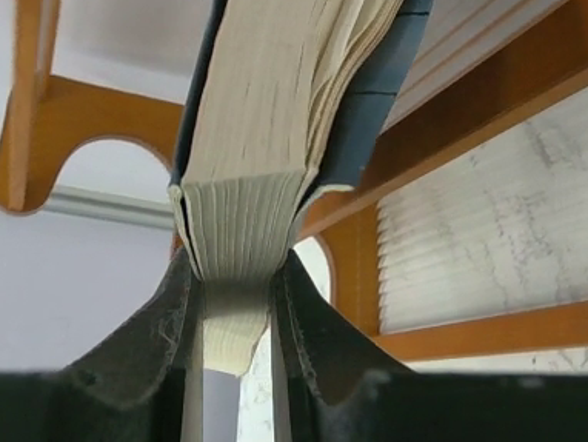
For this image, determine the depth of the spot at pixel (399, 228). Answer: Approximately 49.5 centimetres
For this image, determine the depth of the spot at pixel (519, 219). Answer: Approximately 37.7 centimetres
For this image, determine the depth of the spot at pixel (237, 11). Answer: Approximately 10.5 centimetres
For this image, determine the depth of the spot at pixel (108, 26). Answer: Approximately 41.9 centimetres
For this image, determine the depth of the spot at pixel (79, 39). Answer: Approximately 43.4 centimetres
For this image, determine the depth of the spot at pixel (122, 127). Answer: Approximately 45.1 centimetres
